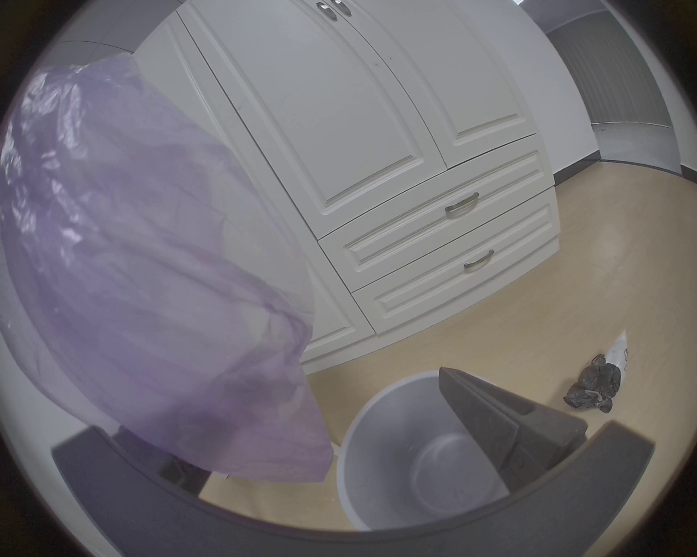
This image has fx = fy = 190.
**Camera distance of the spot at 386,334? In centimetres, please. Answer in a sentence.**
The distance from the camera to the spot at 386,334 is 63.3 centimetres.

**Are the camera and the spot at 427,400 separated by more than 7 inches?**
Yep

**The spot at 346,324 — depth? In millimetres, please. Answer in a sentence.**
Along the camera's viewing axis, the spot at 346,324 is 612 millimetres out.

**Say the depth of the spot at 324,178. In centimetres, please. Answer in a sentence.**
The spot at 324,178 has a depth from the camera of 43.7 centimetres.

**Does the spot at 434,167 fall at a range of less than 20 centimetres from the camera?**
Nope

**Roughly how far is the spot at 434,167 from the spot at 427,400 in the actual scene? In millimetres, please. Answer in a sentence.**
The spot at 427,400 lies at a distance from the spot at 434,167 of about 513 millimetres.

